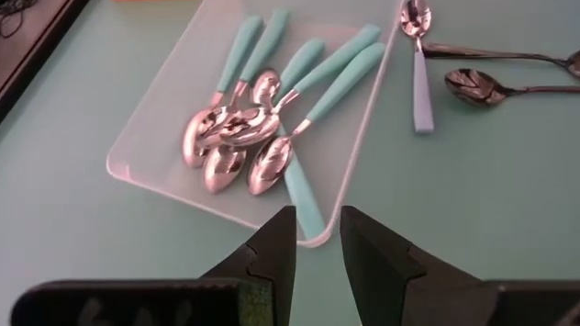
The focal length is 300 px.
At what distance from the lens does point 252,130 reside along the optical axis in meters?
0.28

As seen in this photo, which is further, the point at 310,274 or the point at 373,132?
the point at 373,132

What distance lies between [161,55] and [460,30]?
344 millimetres

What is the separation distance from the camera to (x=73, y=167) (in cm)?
32.8

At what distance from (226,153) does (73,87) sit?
260 millimetres

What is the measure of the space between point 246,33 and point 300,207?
0.22 metres

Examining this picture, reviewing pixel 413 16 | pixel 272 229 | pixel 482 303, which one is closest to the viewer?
pixel 482 303

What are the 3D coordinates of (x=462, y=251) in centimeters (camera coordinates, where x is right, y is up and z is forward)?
(12.8, -6.6, 21.9)

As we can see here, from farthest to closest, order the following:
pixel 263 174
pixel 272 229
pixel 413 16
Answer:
pixel 413 16 > pixel 263 174 > pixel 272 229

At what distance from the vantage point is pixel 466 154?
0.25 meters

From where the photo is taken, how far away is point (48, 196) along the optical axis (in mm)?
319

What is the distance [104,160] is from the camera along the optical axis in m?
0.32

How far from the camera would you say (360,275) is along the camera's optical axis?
3.29 inches

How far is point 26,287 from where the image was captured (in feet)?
0.91

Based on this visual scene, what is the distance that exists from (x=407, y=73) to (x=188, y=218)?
0.25 metres

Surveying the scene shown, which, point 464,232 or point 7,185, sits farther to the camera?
point 7,185

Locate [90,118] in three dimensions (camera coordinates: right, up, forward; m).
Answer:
(-0.239, 0.053, 0.354)

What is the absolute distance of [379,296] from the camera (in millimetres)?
71

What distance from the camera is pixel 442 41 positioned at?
29.7cm

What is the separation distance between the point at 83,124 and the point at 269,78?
234mm

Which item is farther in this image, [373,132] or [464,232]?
[373,132]

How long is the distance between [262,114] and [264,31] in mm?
121

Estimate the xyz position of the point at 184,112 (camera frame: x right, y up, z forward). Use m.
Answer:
(-0.117, 0.056, 0.329)
